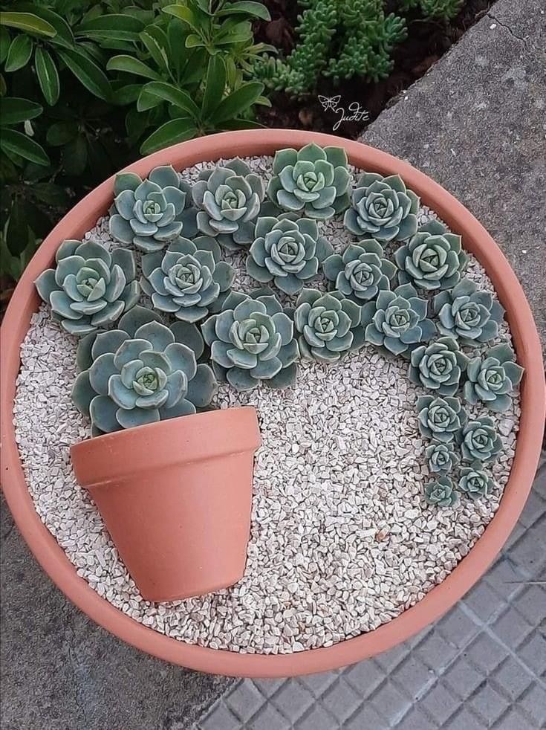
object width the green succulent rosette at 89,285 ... 76 millimeters
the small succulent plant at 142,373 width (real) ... 100 millimeters
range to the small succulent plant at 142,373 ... 754 millimeters
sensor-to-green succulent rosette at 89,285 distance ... 793 millimeters
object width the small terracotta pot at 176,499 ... 131 millimeters
